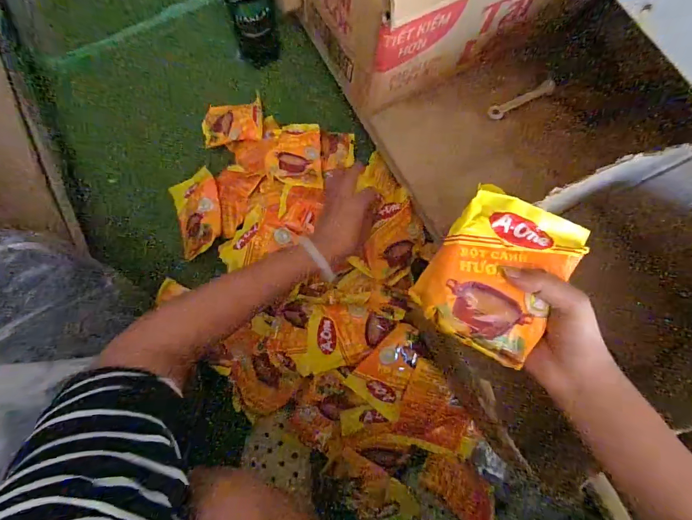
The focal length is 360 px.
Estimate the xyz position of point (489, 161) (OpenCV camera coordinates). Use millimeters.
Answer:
(246, -168, 622)

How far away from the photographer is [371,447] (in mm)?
540

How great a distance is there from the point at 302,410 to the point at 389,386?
134mm

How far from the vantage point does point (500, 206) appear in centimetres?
30.5

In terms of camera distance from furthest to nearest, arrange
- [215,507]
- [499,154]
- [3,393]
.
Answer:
[499,154], [215,507], [3,393]

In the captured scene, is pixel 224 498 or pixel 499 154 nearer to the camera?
pixel 224 498

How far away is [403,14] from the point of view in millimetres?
391

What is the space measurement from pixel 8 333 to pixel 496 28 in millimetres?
739

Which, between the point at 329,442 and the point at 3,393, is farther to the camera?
the point at 329,442

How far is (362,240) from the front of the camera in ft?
1.861

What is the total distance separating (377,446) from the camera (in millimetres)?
539

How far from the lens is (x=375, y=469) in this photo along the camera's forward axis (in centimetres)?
54.2

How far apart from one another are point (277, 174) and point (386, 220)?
19.2 cm

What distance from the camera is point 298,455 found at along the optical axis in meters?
0.533

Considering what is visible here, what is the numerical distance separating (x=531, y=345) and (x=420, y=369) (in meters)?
0.239

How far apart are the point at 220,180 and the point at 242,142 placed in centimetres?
9.1

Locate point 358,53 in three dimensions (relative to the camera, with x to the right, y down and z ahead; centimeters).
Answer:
(1.8, -29.7, 52.0)

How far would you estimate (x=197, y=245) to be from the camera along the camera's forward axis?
62.0cm

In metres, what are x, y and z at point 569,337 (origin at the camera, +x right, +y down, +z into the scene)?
(0.169, 0.059, 0.274)

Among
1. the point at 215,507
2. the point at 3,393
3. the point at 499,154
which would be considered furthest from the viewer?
the point at 499,154

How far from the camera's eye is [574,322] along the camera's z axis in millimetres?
268

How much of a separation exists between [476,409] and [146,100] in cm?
79.8
